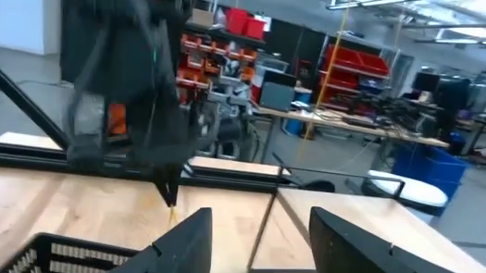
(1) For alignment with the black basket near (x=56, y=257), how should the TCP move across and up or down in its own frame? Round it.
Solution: left 0.22 m and down 0.18 m
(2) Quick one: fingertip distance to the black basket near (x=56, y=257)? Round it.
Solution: 0.35 m
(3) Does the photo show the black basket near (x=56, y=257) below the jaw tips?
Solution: yes
